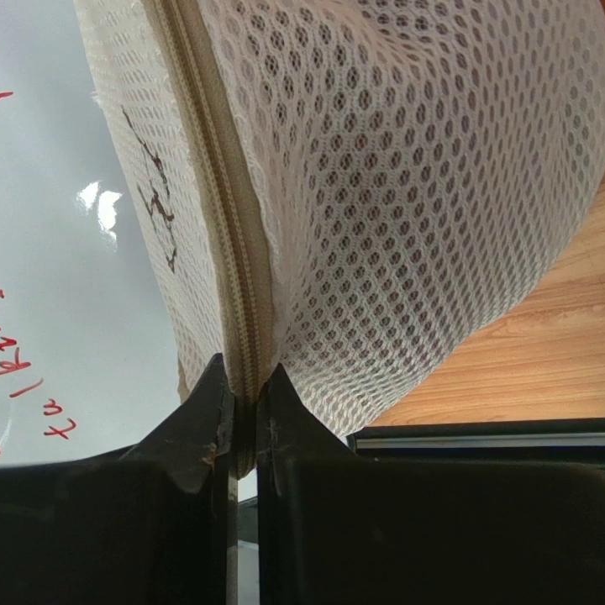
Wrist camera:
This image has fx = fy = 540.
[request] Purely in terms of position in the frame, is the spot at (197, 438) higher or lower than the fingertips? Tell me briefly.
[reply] The spot at (197, 438) is lower in the frame.
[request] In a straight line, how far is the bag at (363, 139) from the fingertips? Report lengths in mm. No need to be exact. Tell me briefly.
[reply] Distance is 68 millimeters.
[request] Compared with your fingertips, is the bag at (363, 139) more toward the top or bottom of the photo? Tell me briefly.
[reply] The bag at (363, 139) is nearer the top of the photo than the fingertips.
